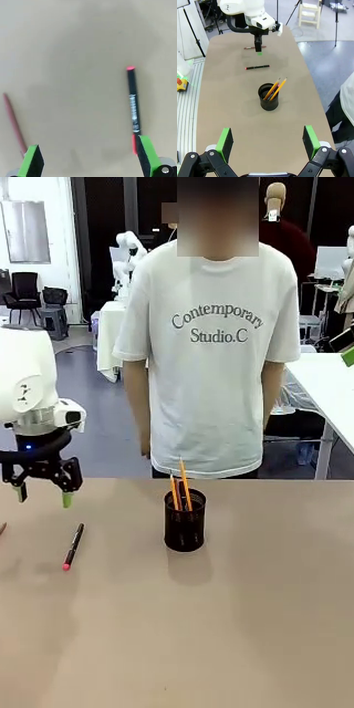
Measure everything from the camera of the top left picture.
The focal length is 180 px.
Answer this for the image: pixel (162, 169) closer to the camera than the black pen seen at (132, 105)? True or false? true
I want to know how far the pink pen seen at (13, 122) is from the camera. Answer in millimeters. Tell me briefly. The pink pen seen at (13, 122) lies at roughly 237 millimeters from the camera.
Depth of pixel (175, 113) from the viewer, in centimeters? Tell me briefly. The z-distance from the camera to pixel (175, 113) is 22.8 centimeters.
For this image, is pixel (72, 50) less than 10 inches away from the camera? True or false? true
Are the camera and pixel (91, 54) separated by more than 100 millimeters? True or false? true
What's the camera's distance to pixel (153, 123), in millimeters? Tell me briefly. From the lens, pixel (153, 123) is about 234 millimeters away.
